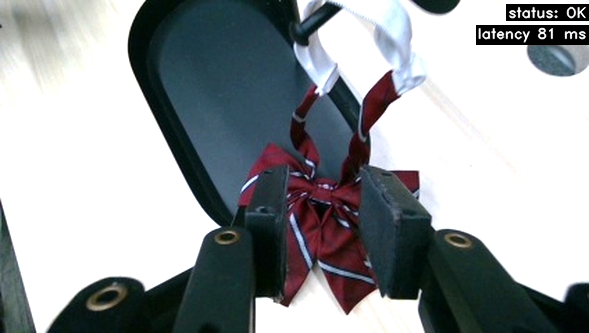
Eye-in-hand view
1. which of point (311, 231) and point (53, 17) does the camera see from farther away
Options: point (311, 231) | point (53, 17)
point (53, 17)
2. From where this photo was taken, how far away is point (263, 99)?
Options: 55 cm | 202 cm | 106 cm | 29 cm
29 cm
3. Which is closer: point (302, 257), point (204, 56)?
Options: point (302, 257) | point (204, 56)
point (302, 257)
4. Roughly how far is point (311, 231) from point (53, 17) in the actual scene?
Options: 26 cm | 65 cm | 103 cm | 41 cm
41 cm
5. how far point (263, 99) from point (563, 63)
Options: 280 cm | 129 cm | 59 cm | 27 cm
27 cm
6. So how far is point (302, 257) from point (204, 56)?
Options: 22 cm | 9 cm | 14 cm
22 cm
